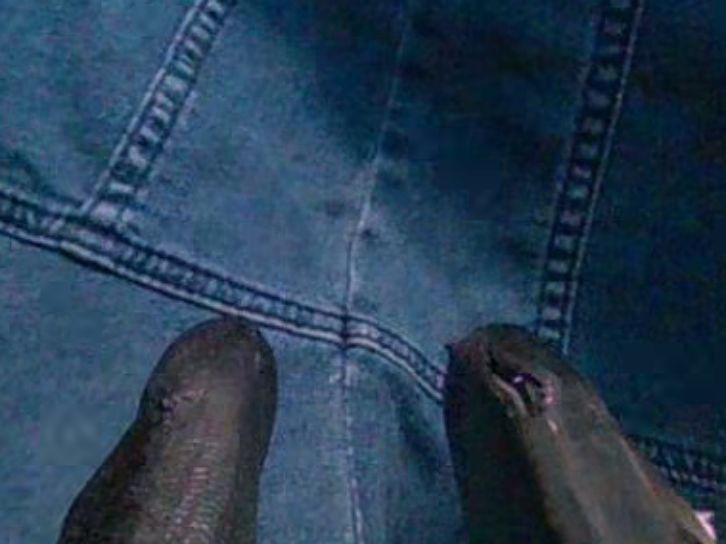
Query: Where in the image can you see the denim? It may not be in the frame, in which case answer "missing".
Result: column 305, row 138
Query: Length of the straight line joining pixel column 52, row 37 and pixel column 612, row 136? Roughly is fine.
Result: approx 144 mm
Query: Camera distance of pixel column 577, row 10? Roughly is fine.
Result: Close to 200 mm.
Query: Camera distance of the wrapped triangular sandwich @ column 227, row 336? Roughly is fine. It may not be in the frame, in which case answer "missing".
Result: missing
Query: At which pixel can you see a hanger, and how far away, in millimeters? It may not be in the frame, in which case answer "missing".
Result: missing
